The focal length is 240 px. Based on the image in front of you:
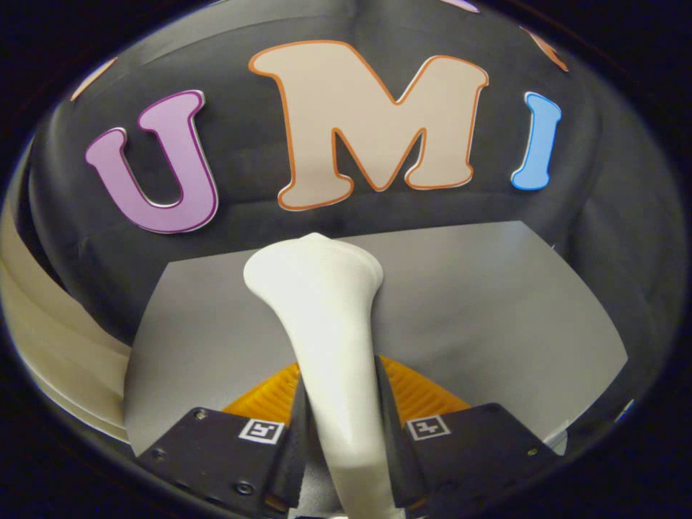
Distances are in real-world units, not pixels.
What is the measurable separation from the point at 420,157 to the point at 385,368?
1.153 ft

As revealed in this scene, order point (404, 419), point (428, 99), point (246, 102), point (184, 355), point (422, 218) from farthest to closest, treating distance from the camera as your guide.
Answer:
point (422, 218) > point (428, 99) > point (246, 102) > point (184, 355) > point (404, 419)

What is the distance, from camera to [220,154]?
27.8 centimetres

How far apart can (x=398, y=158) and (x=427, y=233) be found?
15.1cm

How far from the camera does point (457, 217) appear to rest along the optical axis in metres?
0.45

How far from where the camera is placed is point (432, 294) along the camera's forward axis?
0.674ft

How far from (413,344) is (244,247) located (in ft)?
1.19

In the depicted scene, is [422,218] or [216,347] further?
[422,218]

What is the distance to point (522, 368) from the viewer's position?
0.13 meters

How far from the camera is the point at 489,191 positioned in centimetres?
40.9

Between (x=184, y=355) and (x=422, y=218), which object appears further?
(x=422, y=218)

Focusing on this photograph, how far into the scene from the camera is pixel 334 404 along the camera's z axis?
96 millimetres

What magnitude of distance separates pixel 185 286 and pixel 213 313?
73 mm

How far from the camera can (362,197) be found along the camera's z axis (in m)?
0.38

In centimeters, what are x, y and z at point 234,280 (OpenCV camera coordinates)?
(-12.1, 2.5, 23.5)

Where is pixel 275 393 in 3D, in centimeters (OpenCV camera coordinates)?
(-3.4, 7.4, 9.2)

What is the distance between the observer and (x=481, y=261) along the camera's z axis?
23.9 cm

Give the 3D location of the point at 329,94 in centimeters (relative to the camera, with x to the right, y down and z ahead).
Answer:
(-2.2, -24.8, 23.5)

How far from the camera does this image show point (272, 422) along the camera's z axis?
0.06 m

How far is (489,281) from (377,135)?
266mm

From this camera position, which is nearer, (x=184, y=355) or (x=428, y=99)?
(x=184, y=355)

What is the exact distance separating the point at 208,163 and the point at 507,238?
1.490 feet

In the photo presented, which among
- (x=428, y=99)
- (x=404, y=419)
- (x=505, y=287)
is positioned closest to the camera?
(x=404, y=419)
